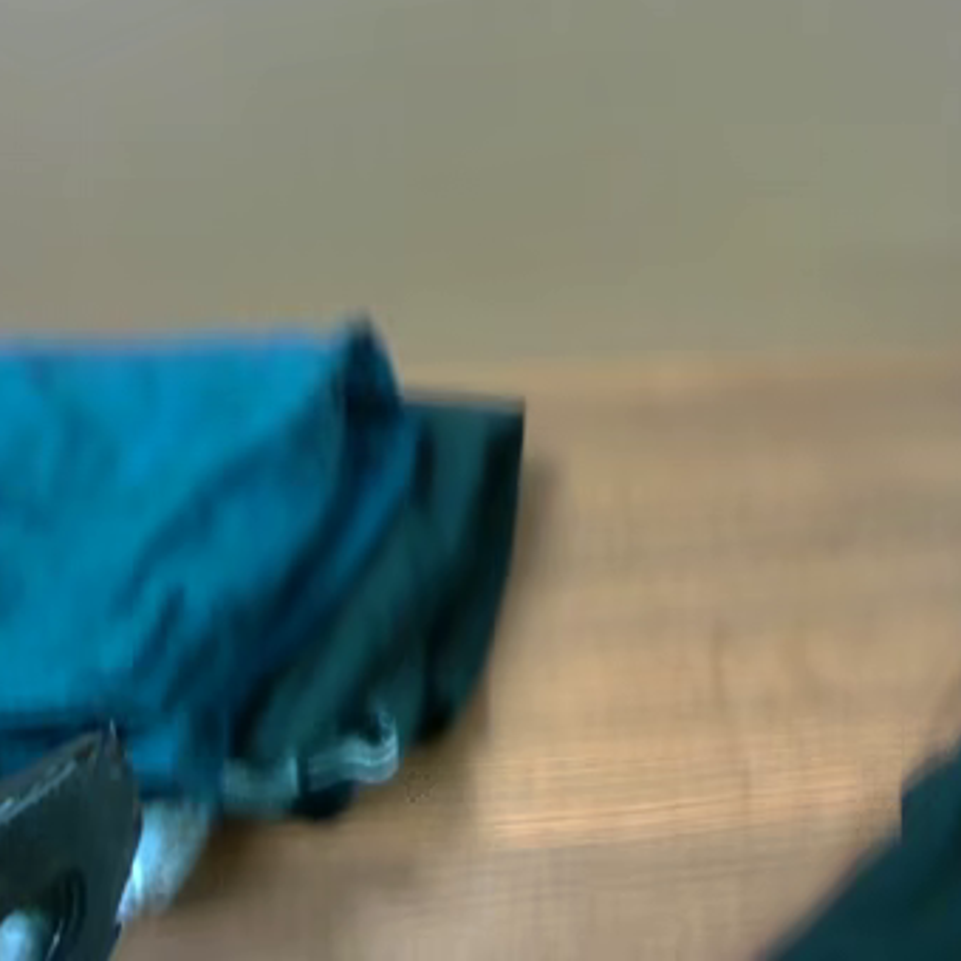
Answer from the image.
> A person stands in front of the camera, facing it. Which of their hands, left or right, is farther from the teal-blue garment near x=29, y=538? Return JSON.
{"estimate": "left"}
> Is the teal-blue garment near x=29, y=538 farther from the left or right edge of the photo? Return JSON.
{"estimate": "right"}
